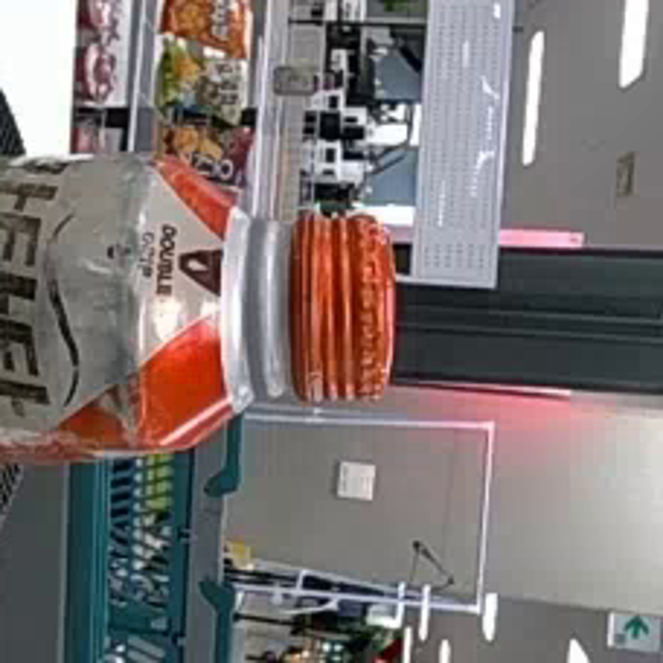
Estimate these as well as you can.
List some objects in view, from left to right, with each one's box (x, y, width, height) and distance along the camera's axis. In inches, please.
ceiling light: [521, 32, 23, 134], 234.8 in
green exit sign: [608, 614, 55, 40], 117.8 in

